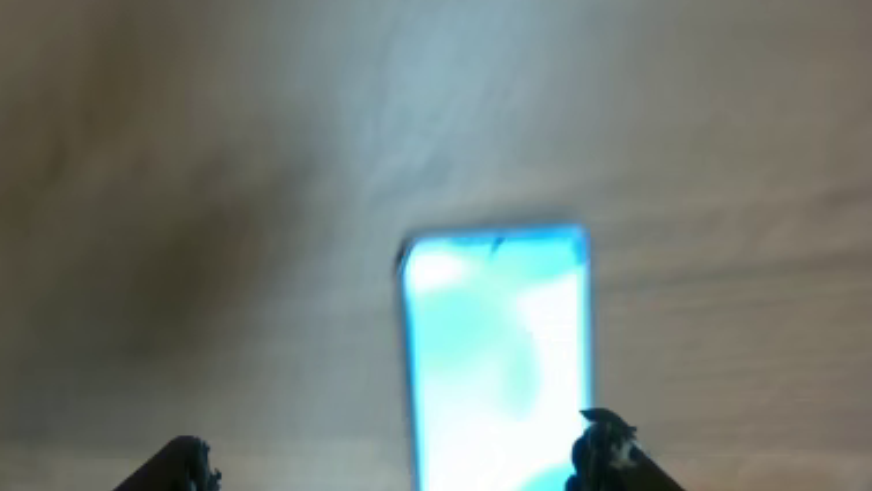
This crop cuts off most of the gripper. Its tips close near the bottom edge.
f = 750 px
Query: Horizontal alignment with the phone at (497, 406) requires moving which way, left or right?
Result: right
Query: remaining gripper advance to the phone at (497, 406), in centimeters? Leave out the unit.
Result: 17.0
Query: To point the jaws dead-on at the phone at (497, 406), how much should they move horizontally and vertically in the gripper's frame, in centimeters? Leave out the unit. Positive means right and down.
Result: 5.2, 13.5
